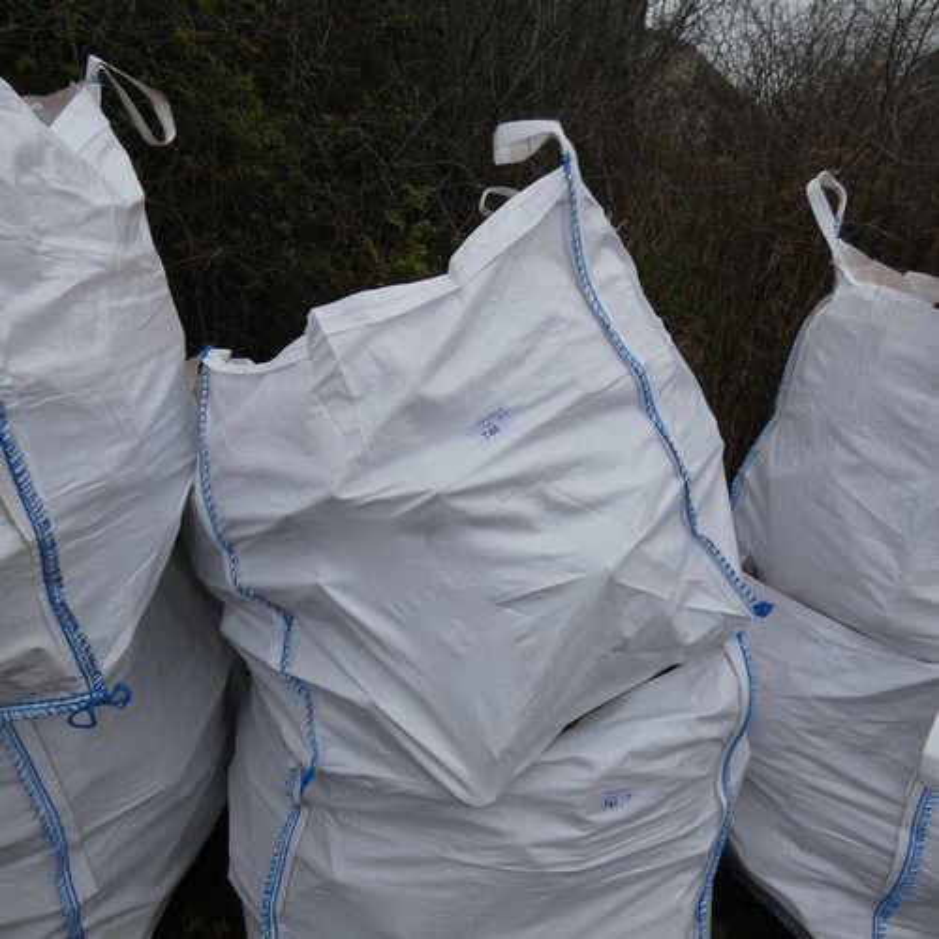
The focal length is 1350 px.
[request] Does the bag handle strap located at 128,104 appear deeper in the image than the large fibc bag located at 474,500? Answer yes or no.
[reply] Yes.
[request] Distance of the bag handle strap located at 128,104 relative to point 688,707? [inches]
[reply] Around 62.8 in.
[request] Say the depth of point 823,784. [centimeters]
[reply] Around 286.0 cm.
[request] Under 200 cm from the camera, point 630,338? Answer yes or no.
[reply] No.
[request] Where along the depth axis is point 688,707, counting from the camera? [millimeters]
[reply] Around 2530 mm.
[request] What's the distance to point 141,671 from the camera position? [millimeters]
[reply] Around 2662 mm.
